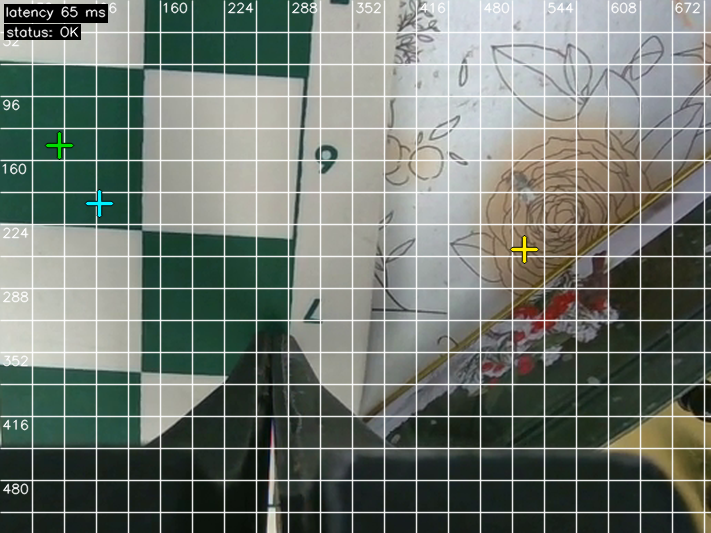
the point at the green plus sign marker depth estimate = 0.131 meters
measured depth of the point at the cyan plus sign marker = 0.136 meters
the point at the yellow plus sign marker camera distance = 0.155 meters
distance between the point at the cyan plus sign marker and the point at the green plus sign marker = 0.016 meters
